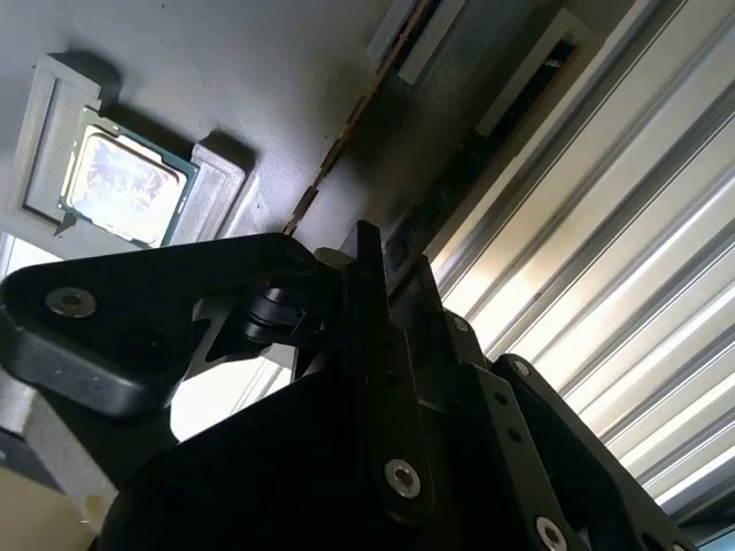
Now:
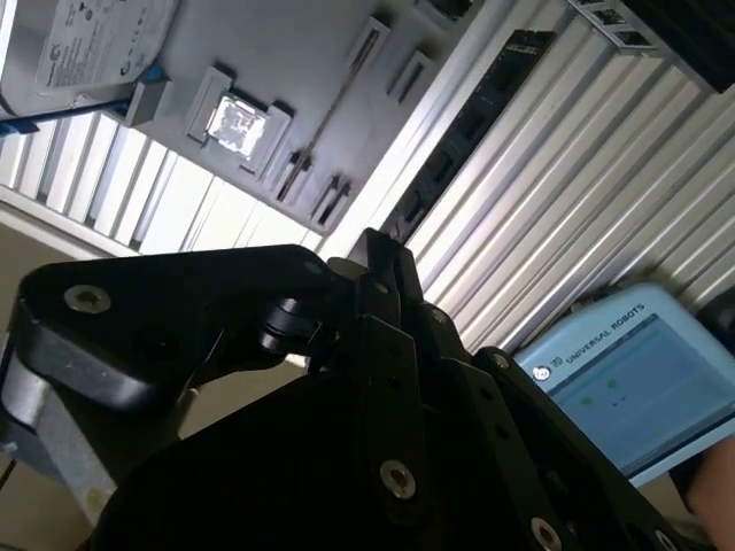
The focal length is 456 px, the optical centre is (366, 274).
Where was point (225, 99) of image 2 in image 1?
[92, 132]
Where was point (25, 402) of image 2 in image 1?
on the gripper
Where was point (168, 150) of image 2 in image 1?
[5, 234]
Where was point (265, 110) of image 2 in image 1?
[187, 156]
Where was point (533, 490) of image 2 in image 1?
on the gripper
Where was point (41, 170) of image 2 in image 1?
out of view
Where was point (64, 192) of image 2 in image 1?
out of view
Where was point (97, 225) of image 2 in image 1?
out of view
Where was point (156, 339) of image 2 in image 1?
on the gripper
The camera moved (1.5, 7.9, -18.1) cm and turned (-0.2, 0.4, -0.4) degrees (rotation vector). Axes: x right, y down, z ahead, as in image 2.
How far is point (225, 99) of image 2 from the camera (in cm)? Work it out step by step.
Match in image 1: (92, 132)
Lens distortion: small
Without the rotation = (92, 132) rotated by (0.2, -0.4, 0.4) degrees = (88, 128)
Shift in x = 88 − 225 = -137 px
Pixels from centre = 88 − 366 = -278 px
Depth = (focal length × move right − pixels from centre × move ahead) / shift = (456 × 1.5 − (-278) × (-18.1)) / (-137) = (684 − 5031.8) / (-137) = -4347.8 / (-137) = 31.7 cm
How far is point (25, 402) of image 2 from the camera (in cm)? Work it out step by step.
Match in image 1: it moves with the camera, so can't triangulate
Depth ≈ 6.9 cm
